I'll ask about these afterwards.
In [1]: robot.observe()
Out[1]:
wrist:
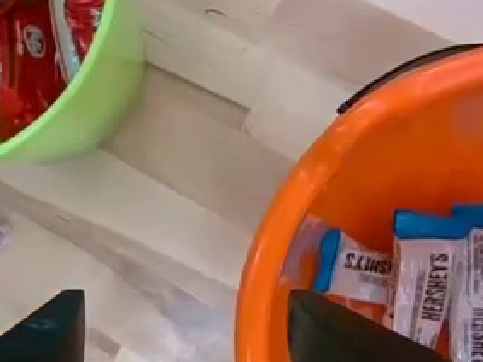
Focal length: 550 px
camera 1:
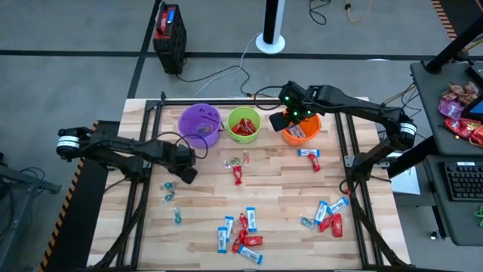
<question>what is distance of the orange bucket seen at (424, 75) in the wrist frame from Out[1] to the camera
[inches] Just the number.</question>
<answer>6.5</answer>
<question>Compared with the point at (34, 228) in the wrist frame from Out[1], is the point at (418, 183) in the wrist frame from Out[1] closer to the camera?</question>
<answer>Yes.</answer>
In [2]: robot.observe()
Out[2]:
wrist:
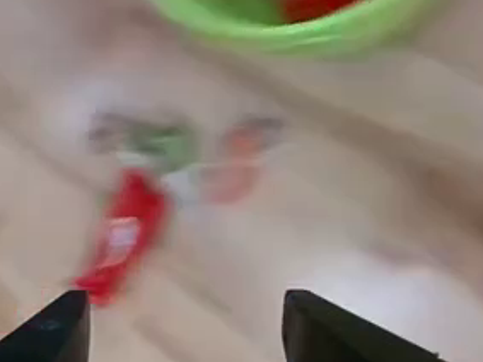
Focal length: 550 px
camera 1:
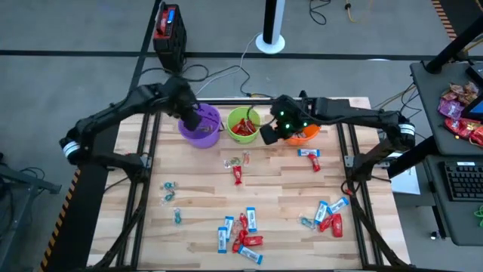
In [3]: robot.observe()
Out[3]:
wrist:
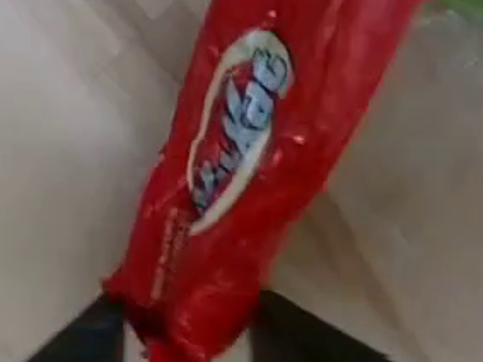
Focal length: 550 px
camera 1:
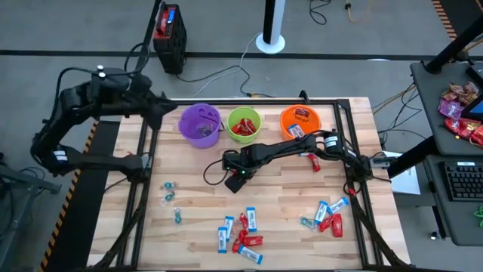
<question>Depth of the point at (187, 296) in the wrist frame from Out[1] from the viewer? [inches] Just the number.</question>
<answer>11.7</answer>
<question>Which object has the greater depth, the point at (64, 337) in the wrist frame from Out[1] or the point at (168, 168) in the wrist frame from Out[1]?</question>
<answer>point at (168, 168) in the wrist frame from Out[1]</answer>
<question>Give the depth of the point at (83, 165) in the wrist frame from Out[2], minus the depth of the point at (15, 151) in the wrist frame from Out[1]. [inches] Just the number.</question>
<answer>6.7</answer>
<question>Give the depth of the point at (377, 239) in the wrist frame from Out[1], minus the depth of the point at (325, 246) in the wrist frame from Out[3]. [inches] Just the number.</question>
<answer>7.0</answer>
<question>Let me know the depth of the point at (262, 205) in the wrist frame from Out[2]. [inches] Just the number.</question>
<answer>12.7</answer>
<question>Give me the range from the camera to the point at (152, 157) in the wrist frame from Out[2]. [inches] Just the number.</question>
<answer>13.6</answer>
